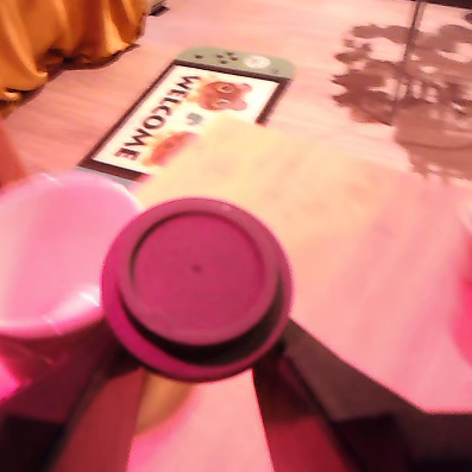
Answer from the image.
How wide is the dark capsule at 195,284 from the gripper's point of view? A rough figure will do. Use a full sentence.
A gripper closing on the dark capsule at 195,284 needs an opening of about 4cm.
